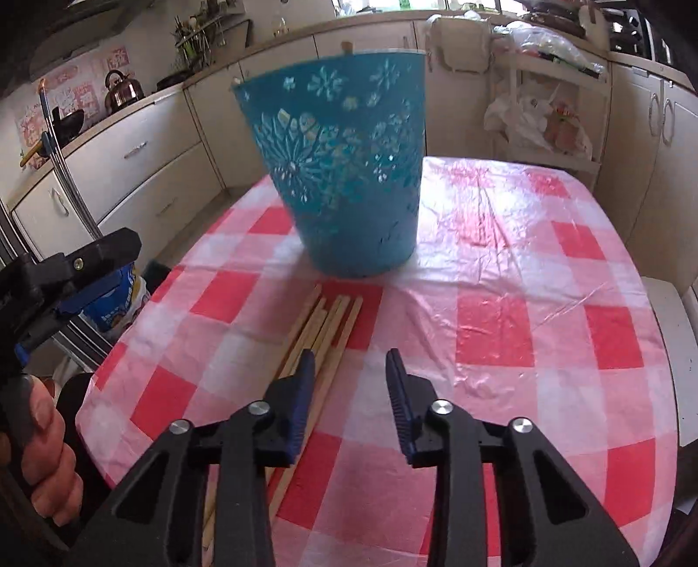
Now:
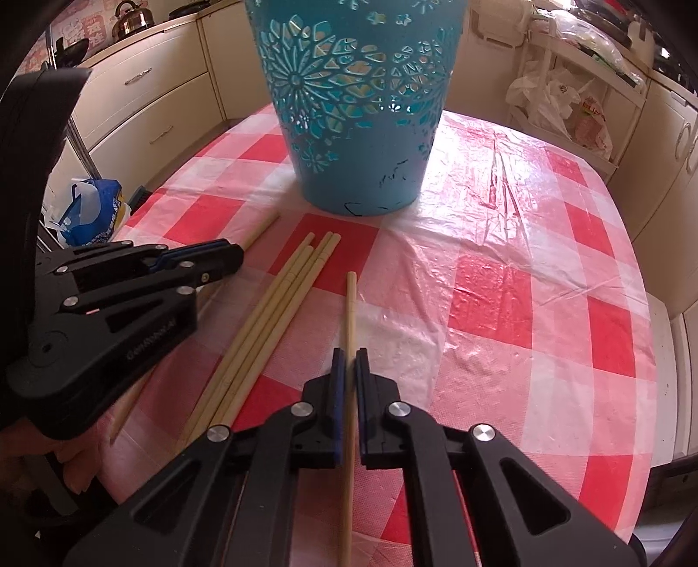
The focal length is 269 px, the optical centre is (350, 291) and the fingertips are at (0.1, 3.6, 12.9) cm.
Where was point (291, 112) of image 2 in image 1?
[292, 195]
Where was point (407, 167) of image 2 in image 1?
[399, 227]
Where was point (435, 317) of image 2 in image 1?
[443, 356]
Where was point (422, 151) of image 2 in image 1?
[411, 209]
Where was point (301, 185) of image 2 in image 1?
[309, 255]
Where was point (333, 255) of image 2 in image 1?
[346, 316]
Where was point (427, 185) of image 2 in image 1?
[421, 237]
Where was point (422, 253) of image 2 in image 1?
[424, 301]
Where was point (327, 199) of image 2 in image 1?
[334, 266]
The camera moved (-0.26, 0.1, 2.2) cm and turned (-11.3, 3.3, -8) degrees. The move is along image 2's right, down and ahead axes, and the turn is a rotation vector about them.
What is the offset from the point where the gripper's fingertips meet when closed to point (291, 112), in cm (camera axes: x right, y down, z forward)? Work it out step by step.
Match in image 1: (292, 195)
Lens distortion: too large to triangulate
Depth by eye ≈ 12.3 cm
Right of the camera ≈ -3.3 cm
Down from the camera ≈ -10.0 cm
Offset = (right, down, depth) − fingertips = (-3.3, -10.0, 12.3) − (0.1, 3.6, 12.9) = (-3.4, -13.6, -0.6) cm
Is that point where the fingertips would close? no
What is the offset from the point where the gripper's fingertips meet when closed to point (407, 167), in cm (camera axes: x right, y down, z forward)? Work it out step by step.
Match in image 1: (399, 227)
Lens distortion: small
Corrected for the turn = (399, 227) rotated by (11.3, -3.3, 8) degrees = (399, 176)
Parallax in y = 176 − 167 = 9 px, too small to triangulate
Depth by eye ≈ 15.2 cm
Right of the camera ≈ 3.5 cm
Down from the camera ≈ -7.8 cm
Offset = (right, down, depth) − fingertips = (3.5, -7.8, 15.2) − (0.1, 3.6, 12.9) = (3.4, -11.4, 2.3) cm
Is that point where the fingertips would close? no
